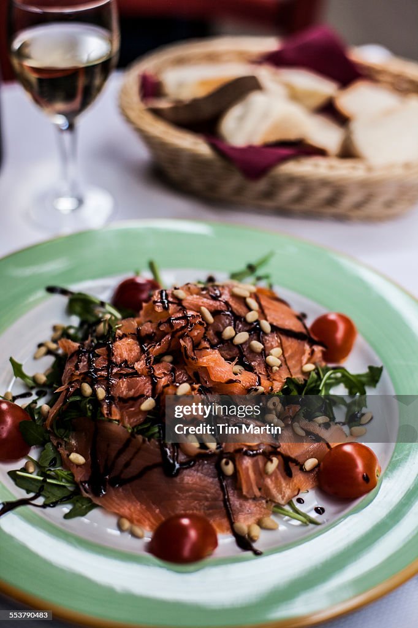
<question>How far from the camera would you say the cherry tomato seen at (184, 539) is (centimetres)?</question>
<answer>54.5 cm</answer>
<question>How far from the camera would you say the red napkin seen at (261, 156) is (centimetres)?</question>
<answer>78.5 cm</answer>
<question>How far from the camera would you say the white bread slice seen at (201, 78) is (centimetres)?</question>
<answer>90.9 cm</answer>
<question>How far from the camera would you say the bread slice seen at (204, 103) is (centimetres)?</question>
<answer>85.1 cm</answer>
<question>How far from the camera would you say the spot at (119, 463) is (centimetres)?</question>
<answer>58.4 cm</answer>
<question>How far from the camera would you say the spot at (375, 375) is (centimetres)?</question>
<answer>65.1 cm</answer>
